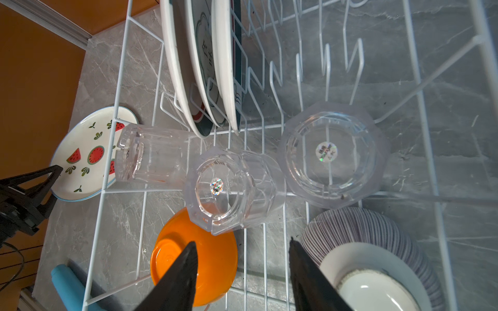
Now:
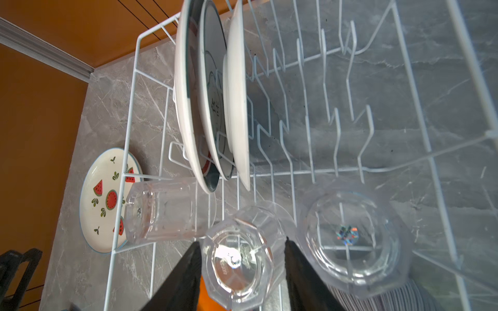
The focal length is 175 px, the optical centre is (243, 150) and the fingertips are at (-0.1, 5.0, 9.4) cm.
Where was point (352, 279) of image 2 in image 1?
[328, 192]
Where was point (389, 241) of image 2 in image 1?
[367, 152]
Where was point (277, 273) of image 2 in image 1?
[259, 209]
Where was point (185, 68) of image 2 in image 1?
out of view
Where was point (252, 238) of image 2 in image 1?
[235, 164]
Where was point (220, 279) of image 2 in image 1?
[202, 206]
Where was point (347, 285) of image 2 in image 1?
[321, 199]
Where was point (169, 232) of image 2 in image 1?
[158, 176]
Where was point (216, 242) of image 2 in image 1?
[201, 172]
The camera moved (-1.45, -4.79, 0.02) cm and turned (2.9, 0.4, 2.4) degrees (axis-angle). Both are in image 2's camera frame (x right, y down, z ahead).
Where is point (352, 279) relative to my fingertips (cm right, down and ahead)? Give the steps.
Match in image 1: (328, 192)
Lens distortion: small
With the camera's turn undone = (328, 192) rotated by (-2.9, -0.4, -2.4) degrees = (329, 198)
Shift in y = 198 − 279 = -81 px
Pixels from centre = 198 − 150 = 48 px
Depth = (focal length × move down − pixels from centre × move ahead) / shift = (175 × (-4.79) − 48 × 0.02) / (-81) = (-838.25 − 0.96) / (-81) = -839.21 / (-81) = 10.4 cm
Right of the camera ≈ 6.5 cm
Down from the camera ≈ 7.2 cm
Offset = (right, down, depth) − fingertips = (6.5, 7.2, 10.4) − (-0.1, 5.0, 9.4) = (6.6, 2.2, 1.0) cm
Between the fingers? no
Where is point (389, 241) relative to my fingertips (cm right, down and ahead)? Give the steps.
Match in image 1: (367, 152)
Lens distortion: small
With the camera's turn undone = (367, 152) rotated by (-2.9, -0.4, -2.4) degrees = (365, 156)
Shift in y = 156 − 241 = -85 px
Pixels from centre = 156 − 150 = 6 px
Depth = (focal length × move down − pixels from centre × move ahead) / shift = (175 × (-4.79) − 6 × 0.02) / (-85) = (-838.25 − 0.12) / (-85) = -838.37 / (-85) = 9.9 cm
Right of the camera ≈ 8.3 cm
Down from the camera ≈ 4.8 cm
Offset = (right, down, depth) − fingertips = (8.3, 4.8, 9.9) − (-0.1, 5.0, 9.4) = (8.4, -0.2, 0.5) cm
Between the fingers? no
